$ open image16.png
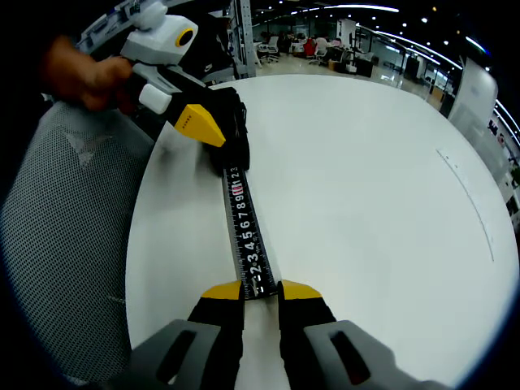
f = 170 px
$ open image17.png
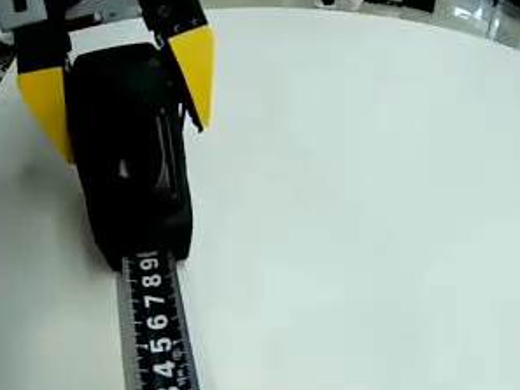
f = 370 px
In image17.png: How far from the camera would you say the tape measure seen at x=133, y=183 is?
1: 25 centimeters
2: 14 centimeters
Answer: 2: 14 centimeters
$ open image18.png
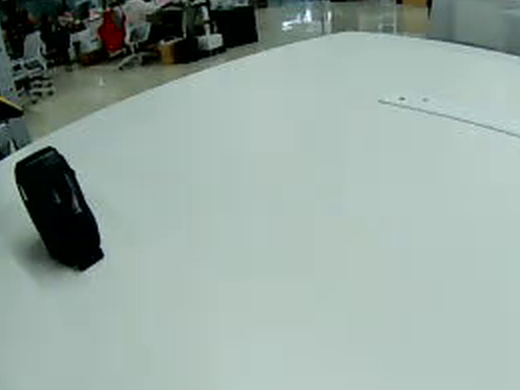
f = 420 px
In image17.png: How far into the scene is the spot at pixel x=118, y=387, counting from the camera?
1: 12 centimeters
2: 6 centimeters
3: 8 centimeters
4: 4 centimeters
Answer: 1: 12 centimeters
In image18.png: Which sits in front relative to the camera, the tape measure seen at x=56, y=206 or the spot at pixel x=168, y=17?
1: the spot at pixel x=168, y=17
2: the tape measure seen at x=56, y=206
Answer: 2: the tape measure seen at x=56, y=206
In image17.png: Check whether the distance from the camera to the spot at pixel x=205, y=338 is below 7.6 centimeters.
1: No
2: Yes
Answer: 1: No
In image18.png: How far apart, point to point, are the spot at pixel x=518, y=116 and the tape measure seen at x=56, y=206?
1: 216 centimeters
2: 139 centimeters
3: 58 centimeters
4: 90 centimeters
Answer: 3: 58 centimeters
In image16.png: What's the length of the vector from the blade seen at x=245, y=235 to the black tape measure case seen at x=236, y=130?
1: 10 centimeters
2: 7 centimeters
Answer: 1: 10 centimeters
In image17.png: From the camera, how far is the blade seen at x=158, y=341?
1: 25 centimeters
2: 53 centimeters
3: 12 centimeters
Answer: 3: 12 centimeters
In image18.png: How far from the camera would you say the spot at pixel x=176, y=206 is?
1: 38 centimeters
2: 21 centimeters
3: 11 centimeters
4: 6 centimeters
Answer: 1: 38 centimeters
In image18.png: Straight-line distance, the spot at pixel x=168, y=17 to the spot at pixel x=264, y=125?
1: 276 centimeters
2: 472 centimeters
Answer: 2: 472 centimeters
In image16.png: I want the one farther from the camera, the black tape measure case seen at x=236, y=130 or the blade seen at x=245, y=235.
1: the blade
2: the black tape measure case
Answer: 2: the black tape measure case
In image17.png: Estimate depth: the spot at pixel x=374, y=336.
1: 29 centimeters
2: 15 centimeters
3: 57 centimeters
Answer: 2: 15 centimeters
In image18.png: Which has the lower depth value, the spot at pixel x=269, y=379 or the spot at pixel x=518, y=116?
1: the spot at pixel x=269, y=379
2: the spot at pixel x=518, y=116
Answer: 1: the spot at pixel x=269, y=379
